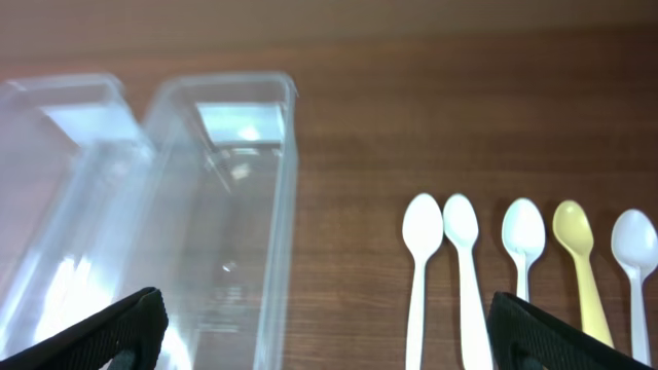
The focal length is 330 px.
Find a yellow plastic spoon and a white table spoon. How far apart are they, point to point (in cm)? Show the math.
Yellow plastic spoon: pixel (572, 230), depth: about 30.9 cm
White table spoon: pixel (524, 231), depth: about 30.9 cm
Difference across the image: about 4.5 cm
Depth difference = 30.9 - 30.9 = 0.0 cm
Straight-line distance = sqrt(difference across the image^2 + depth difference^2) = sqrt(4.5^2 + 0.0^2) = 4.5 cm
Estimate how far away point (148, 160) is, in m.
0.404
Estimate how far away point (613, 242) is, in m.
0.301
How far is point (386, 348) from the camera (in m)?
0.274
